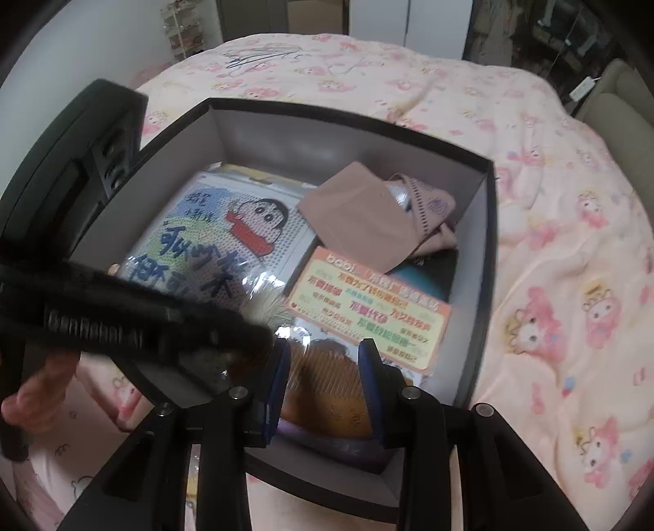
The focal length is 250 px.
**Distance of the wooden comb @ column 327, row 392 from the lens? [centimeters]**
Estimated at 14.5 cm.

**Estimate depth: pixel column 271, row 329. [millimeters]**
About 163 mm.

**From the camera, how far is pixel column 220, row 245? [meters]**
The depth is 0.194 m.

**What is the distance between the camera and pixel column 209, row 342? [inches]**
Approximately 4.7 in.

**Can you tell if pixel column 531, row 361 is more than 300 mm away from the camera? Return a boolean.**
False

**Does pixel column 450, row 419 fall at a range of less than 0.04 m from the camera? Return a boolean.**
False

